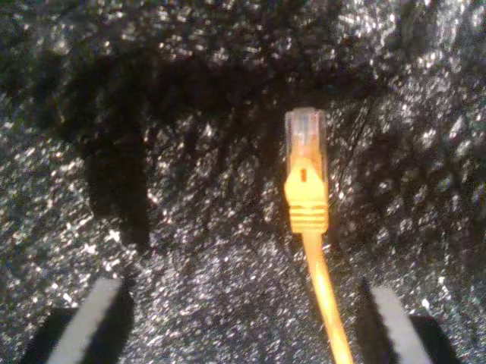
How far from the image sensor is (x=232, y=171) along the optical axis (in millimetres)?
147

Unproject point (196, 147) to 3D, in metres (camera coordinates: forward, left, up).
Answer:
(0.142, 0.016, 0.010)

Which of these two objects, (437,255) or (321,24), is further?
(437,255)

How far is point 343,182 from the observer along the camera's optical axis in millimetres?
154

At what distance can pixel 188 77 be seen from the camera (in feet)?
0.436

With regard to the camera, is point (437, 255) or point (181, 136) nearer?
point (181, 136)

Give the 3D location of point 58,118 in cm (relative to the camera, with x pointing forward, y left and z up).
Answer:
(13.4, 5.5, 1.8)

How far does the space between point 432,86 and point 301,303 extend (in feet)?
0.294

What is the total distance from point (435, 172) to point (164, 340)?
0.376 feet

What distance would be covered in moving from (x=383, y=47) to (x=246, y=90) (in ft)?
0.136

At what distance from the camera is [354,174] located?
0.153 metres

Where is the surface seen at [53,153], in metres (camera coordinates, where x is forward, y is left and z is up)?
(0.139, 0.058, 0.008)

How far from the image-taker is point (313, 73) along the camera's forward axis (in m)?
0.136

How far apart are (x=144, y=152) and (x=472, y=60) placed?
102 millimetres

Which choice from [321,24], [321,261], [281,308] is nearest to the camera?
[321,24]

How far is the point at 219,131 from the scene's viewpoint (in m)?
0.141

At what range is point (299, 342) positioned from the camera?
0.183 metres

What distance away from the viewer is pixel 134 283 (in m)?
0.162

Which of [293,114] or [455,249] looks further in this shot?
[455,249]

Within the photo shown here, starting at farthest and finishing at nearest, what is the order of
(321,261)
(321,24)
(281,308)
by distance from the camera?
1. (281,308)
2. (321,261)
3. (321,24)

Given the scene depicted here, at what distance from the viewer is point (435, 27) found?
0.133 metres

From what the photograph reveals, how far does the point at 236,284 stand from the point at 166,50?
85 mm
